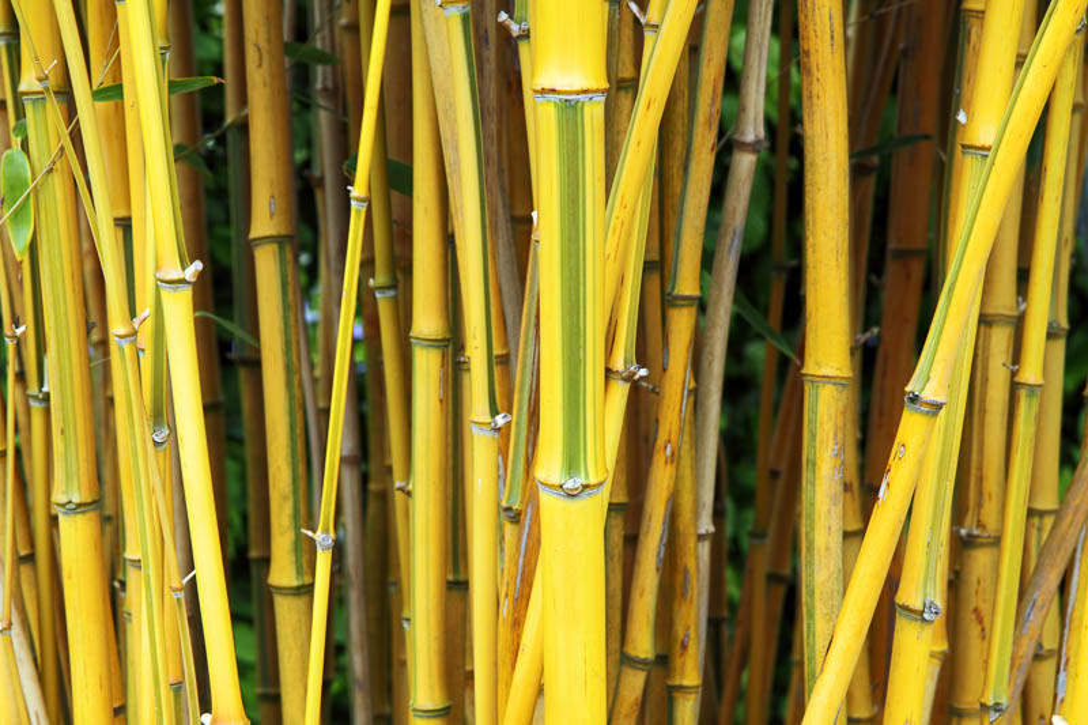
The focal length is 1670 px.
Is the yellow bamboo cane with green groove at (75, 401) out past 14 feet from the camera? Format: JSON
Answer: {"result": false}
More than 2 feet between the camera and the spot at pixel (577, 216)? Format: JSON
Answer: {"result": true}
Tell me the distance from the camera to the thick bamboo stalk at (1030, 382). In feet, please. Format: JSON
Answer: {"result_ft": 5.8}
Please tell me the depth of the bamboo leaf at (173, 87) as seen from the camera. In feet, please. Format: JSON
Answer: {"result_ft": 5.7}
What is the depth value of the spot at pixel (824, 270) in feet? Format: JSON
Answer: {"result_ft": 5.4}
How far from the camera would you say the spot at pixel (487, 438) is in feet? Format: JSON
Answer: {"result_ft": 5.3}
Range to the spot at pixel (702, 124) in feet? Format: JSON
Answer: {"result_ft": 5.5}
